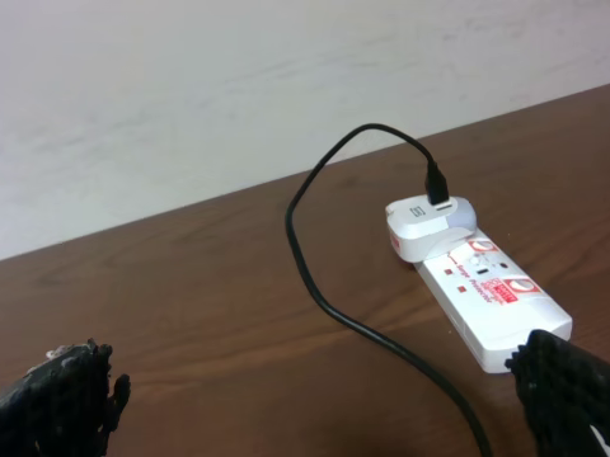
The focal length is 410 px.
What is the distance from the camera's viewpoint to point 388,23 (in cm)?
53.9

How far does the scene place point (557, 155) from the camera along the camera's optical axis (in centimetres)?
47.7

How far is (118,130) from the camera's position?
1.831ft

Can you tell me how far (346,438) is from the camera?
0.255 m

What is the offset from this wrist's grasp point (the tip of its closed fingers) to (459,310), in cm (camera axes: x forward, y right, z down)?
(18.9, 10.7, 2.2)

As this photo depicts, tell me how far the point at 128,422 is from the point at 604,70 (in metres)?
0.756

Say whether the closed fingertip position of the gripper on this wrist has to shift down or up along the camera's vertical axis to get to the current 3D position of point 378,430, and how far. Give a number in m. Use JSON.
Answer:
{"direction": "down", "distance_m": 0.091}

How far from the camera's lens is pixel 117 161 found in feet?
1.899

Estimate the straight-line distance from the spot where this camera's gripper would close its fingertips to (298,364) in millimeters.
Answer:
229

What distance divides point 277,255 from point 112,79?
323 mm

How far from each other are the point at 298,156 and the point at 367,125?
11.1 centimetres

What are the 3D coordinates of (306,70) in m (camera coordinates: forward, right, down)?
(0.555, 0.003, -0.214)

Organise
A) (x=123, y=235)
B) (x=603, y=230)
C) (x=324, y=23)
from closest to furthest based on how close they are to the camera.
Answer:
(x=603, y=230) → (x=324, y=23) → (x=123, y=235)

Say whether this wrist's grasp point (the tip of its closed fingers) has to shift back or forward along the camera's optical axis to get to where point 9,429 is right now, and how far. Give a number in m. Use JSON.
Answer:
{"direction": "back", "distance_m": 0.028}

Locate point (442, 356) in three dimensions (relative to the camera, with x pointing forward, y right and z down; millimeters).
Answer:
(287, 96, 89)

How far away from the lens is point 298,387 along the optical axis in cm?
29.6

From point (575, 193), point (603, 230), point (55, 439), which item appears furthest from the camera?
point (575, 193)

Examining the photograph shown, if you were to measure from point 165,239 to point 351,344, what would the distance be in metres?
0.329

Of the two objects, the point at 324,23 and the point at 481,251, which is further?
the point at 324,23

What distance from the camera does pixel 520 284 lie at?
0.945 feet

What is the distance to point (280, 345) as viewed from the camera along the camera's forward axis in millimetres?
335

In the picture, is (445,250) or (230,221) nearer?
(445,250)

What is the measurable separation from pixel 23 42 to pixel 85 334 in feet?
1.198

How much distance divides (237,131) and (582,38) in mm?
510

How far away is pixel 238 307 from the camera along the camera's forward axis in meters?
0.389

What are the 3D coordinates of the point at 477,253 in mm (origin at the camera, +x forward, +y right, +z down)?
(326, 136, 19)

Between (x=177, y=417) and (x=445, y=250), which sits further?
(x=445, y=250)
